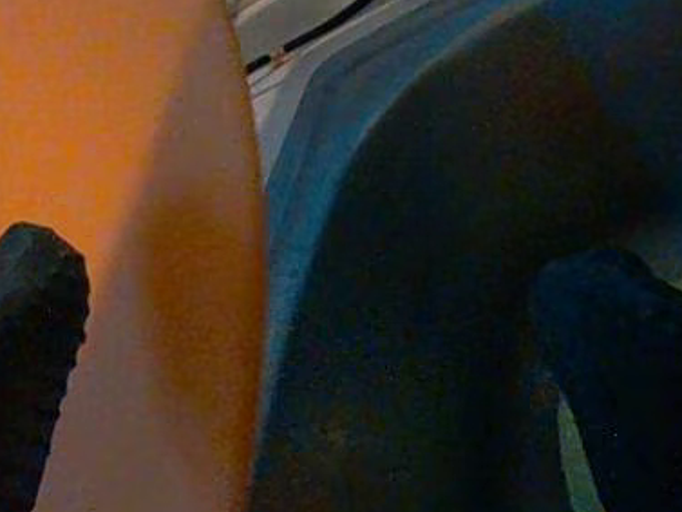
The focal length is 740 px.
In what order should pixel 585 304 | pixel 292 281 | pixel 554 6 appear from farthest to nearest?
pixel 554 6 → pixel 292 281 → pixel 585 304

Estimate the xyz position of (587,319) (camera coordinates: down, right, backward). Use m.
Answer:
(0.008, 0.030, -0.092)

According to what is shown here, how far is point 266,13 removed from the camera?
0.446m

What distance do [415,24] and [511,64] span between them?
57 mm

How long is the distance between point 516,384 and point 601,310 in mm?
270

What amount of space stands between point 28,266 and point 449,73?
279mm

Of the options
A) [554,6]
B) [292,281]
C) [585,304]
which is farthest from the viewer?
[554,6]

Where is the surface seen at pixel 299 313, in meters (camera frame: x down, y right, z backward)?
(0.020, -0.015, -0.251)

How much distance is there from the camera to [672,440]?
0.253 feet

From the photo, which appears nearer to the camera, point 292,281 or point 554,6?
point 292,281

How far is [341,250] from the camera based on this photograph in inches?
11.20

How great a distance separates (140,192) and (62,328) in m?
0.039

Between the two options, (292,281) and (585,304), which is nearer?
(585,304)

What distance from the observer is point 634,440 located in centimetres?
8.2

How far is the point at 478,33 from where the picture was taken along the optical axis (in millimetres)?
331

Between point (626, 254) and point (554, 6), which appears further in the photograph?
point (554, 6)

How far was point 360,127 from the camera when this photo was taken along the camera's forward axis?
326 millimetres

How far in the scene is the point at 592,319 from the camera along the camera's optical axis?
9.2 cm

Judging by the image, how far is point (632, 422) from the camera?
0.083m

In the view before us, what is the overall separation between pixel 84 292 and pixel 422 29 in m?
0.295

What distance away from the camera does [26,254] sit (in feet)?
0.279

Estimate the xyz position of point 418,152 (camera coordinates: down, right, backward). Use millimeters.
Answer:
(-47, 35, -330)

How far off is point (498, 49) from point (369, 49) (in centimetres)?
7.1
